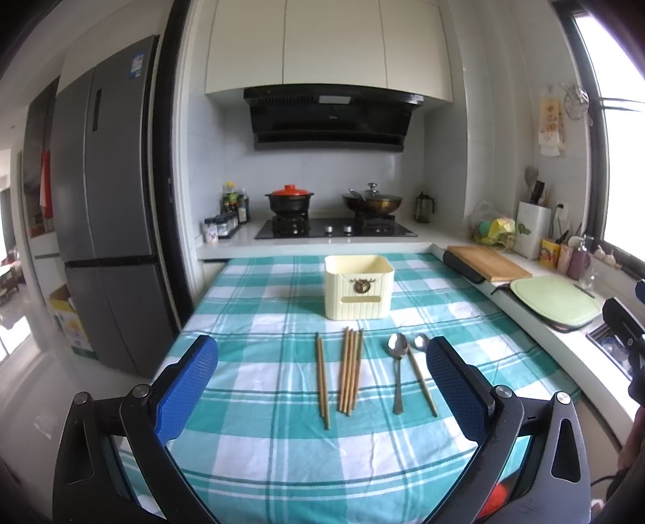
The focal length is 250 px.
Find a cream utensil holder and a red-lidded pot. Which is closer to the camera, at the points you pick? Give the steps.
Cream utensil holder: pixel (359, 282), depth ≈ 56.6 cm
Red-lidded pot: pixel (287, 200), depth ≈ 116.8 cm
Comparison: 56.6 < 116.8
Closer to the camera: cream utensil holder
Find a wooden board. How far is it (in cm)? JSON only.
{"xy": [496, 268], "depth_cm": 69.4}
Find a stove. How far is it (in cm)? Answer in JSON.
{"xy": [294, 226], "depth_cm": 121.0}
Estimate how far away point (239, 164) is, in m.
1.388
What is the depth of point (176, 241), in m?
0.886
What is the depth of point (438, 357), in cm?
9.7
